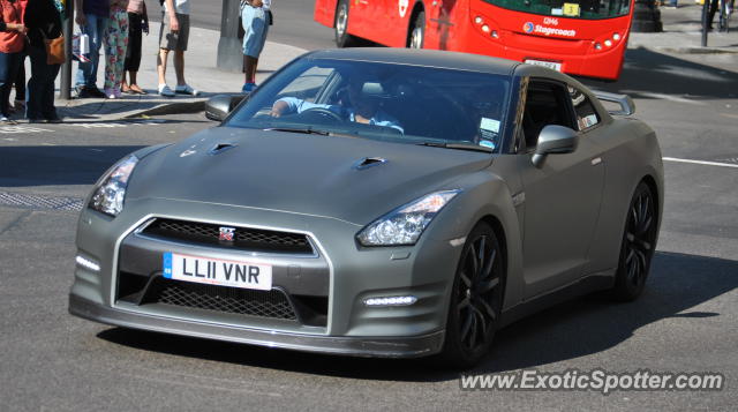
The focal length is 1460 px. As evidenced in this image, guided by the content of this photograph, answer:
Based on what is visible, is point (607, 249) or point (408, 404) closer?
point (408, 404)

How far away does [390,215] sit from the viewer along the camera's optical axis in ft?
20.2

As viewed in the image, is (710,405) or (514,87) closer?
(710,405)

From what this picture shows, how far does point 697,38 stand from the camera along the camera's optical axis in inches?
1570

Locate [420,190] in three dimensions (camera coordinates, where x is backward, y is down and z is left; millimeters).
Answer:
(-6355, -65, -224)

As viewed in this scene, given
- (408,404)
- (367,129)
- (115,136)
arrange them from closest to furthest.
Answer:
1. (408,404)
2. (367,129)
3. (115,136)

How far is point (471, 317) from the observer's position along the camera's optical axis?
6.57m

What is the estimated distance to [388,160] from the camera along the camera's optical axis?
669 cm

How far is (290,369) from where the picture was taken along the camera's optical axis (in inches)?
249

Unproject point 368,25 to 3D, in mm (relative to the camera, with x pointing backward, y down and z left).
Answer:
(-27578, -3408, 11)

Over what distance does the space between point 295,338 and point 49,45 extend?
10.0 metres

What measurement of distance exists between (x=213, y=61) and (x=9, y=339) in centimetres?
1770

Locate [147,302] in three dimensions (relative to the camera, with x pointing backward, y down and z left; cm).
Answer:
(-625, 42, 95)

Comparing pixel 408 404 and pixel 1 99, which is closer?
pixel 408 404

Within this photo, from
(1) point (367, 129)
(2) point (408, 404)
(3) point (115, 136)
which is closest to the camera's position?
(2) point (408, 404)

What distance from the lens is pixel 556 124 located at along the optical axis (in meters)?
8.20

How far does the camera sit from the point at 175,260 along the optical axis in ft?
19.9

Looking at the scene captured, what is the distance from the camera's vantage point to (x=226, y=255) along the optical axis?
235 inches

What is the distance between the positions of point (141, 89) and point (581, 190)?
12.0m

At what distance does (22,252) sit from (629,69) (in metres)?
23.3

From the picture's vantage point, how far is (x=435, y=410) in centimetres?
582

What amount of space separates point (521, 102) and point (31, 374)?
9.78 feet

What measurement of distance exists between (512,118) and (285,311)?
1.91m
